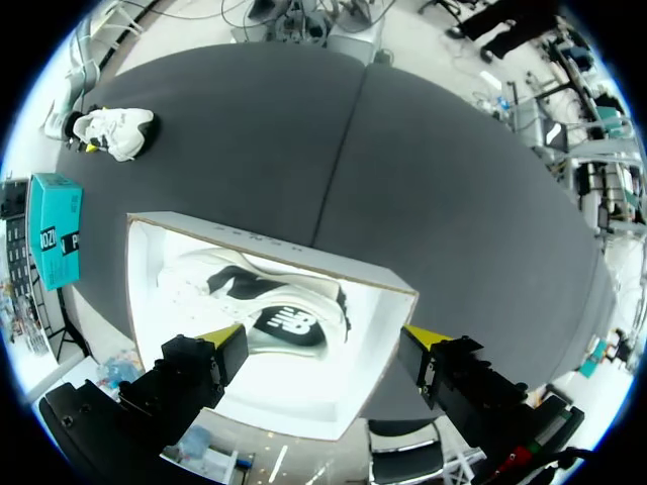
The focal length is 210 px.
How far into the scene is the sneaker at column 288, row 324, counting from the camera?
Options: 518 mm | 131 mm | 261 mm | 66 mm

261 mm

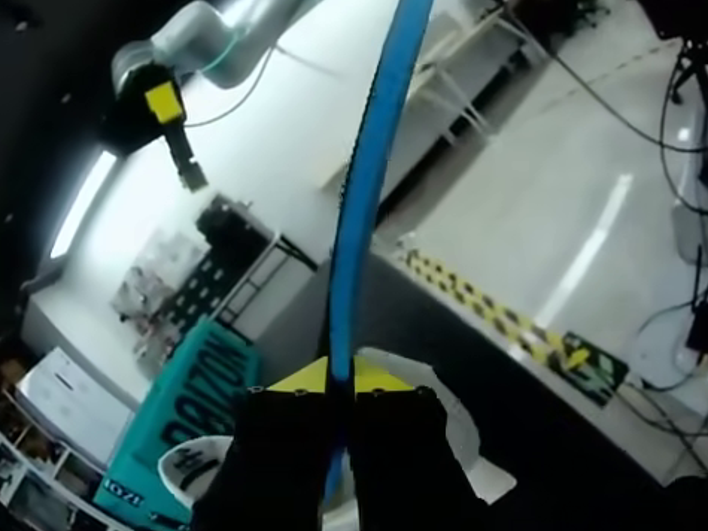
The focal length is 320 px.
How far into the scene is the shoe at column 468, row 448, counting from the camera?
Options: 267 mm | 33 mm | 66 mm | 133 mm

133 mm

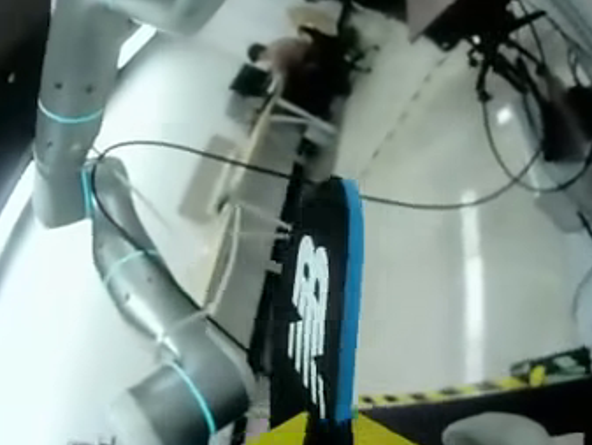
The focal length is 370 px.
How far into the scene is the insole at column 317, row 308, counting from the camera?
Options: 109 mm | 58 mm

109 mm

